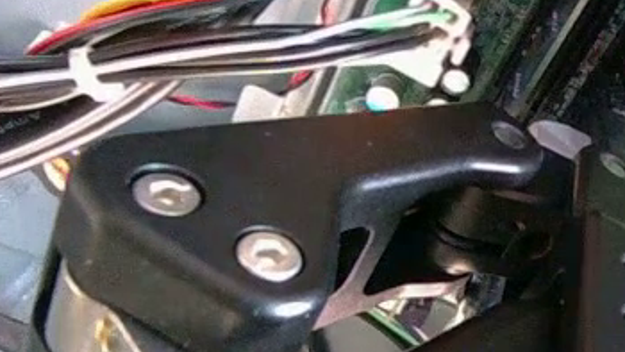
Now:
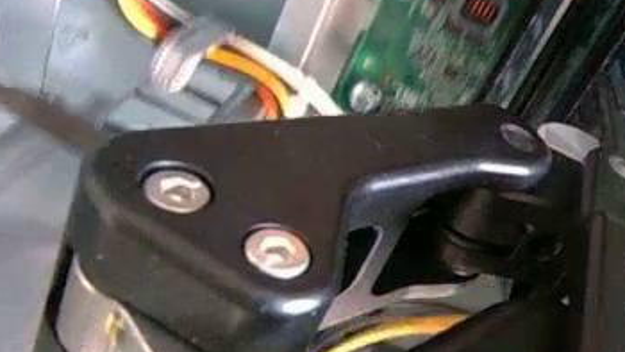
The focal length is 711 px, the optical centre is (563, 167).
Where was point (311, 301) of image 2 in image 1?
on the gripper
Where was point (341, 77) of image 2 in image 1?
hidden
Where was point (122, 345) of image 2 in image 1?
on the gripper
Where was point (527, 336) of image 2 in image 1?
on the gripper
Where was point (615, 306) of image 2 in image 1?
on the gripper
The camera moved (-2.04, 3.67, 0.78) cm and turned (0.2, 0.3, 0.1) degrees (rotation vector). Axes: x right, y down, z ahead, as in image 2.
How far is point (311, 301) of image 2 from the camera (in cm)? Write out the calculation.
Match in image 1: it moves with the camera, so can't triangulate
Estimated depth ~ 7.1 cm
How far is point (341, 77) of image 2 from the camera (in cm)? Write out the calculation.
Match in image 1: hidden, so can't triangulate
Estimated depth ~ 19.0 cm
